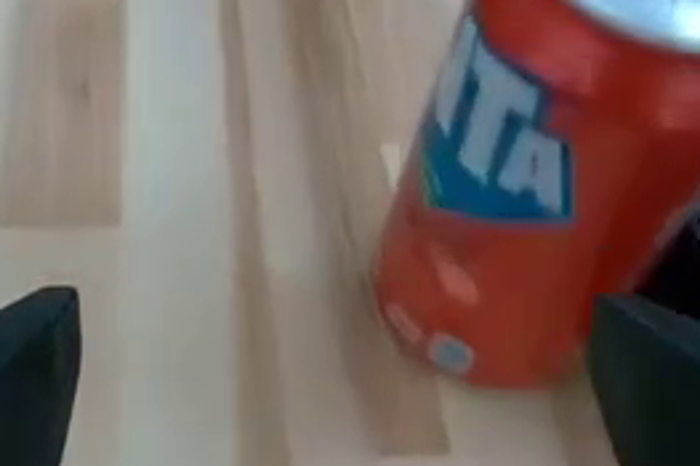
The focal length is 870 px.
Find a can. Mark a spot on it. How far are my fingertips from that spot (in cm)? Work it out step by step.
Where the fingertips would meet: at (338, 335), depth: about 11.0 cm
Can: at (586, 134), depth: about 16.5 cm
Forward = object depth - fingertip depth = 16.5 - 11.0 = 5.5 cm
Right of the fingertips: about 5.3 cm
Down from the fingertips: about -2.9 cm
Distance = sqrt(forward^2 + right^2 + down^2) = sqrt(5.5^2 + 5.3^2 + (-2.9)^2) = 8.2 cm
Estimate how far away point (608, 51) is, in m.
0.159
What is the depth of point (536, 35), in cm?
16.5
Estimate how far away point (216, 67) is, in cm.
31.3
